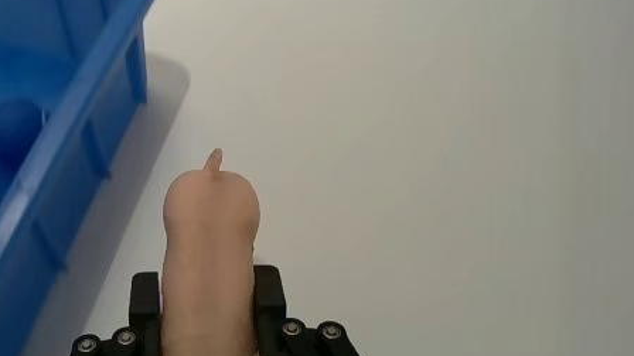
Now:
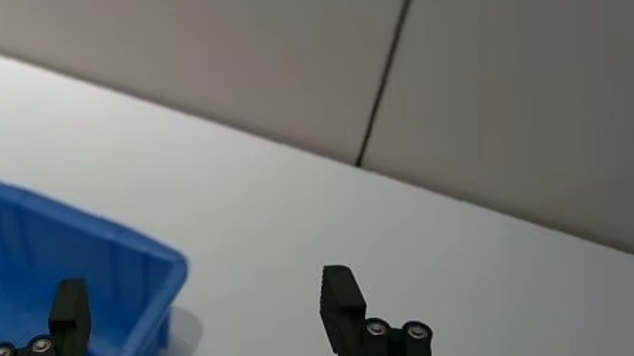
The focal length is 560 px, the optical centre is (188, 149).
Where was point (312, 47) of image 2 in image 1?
out of view
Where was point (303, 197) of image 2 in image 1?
out of view
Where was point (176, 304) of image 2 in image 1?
[152, 46]
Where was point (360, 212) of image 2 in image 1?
out of view
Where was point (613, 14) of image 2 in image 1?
out of view
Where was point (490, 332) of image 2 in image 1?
[556, 44]
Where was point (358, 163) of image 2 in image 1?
out of view
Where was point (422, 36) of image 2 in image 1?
out of view
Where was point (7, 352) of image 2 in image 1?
on the gripper
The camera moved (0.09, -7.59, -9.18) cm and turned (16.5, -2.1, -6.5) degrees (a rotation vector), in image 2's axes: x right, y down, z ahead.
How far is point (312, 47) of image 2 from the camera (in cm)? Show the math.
Same point in image 1: out of view, so can't triangulate
Estimated depth: about 47.4 cm
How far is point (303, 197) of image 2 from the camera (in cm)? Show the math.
Same point in image 1: out of view, so can't triangulate
Estimated depth: about 48.2 cm
